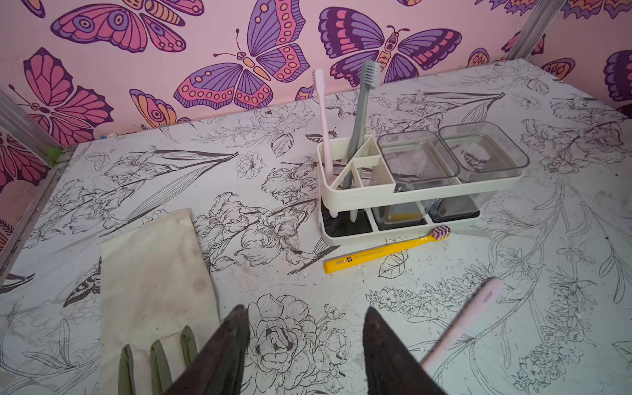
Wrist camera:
<question>So is the grey toothbrush at (372, 67) left of the fingers, or right of them? Answer in a sentence.</question>
<answer>The answer is right.</answer>
<question>So is the pink toothbrush at (486, 298) left of the fingers, or right of them? Answer in a sentence.</question>
<answer>The answer is right.</answer>
<question>So is the yellow toothbrush at (363, 257) left of the fingers, or right of them? Answer in a sentence.</question>
<answer>The answer is right.</answer>
<question>Identify whether the end effector should move up or down in the wrist image to point at the grey toothbrush at (372, 67). Answer in a sentence.</question>
<answer>Camera frame says up.</answer>
<question>Can you tell how far the pink toothbrush at (486, 298) is from the camera in inches? Tell me briefly.</question>
<answer>10.1 inches from the camera.</answer>
<question>depth of the grey toothbrush at (372, 67)
In inches, please. Answer in a sentence.</question>
<answer>The depth is 8.7 inches.</answer>
<question>How far forward until the jaws are level with the yellow toothbrush at (363, 257) in inches? Tell me briefly.</question>
<answer>6.5 inches forward.</answer>
